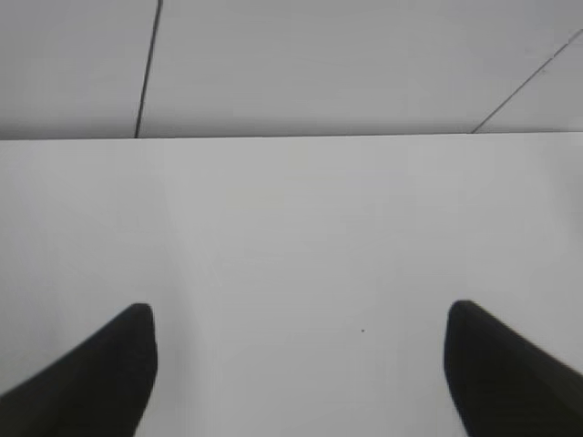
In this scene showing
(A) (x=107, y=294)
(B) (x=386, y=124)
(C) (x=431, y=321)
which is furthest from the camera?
(B) (x=386, y=124)

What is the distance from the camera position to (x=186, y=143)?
1.212ft

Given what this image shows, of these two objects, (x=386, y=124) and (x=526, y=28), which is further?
(x=386, y=124)

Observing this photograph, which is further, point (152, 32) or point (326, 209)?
point (326, 209)

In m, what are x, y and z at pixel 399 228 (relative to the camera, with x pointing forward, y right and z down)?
(0.410, 0.099, 0.023)

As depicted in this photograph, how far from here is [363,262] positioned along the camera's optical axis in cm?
37.2

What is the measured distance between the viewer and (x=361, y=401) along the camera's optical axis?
30.5 cm

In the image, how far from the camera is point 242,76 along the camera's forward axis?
1.159ft

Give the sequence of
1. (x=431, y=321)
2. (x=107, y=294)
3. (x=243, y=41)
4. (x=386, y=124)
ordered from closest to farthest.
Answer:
(x=107, y=294) → (x=243, y=41) → (x=431, y=321) → (x=386, y=124)

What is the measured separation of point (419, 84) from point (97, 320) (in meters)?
0.342

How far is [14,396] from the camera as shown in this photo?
0.239ft

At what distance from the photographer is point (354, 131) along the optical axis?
1.542 ft

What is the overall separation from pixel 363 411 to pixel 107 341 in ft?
0.829

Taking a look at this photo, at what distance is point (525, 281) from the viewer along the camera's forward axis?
0.432 metres

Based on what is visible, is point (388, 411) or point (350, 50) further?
point (350, 50)

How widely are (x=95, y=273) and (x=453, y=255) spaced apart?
0.303 metres

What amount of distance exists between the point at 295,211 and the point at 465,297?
0.168m

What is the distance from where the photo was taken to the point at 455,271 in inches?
15.96

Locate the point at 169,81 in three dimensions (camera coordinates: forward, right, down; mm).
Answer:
(334, -90, -91)

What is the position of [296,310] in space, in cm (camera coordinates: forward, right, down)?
(32.3, 0.4, 7.8)

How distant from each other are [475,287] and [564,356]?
0.096 meters

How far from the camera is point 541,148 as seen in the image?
0.573 m

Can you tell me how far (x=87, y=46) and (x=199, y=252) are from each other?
15.3cm
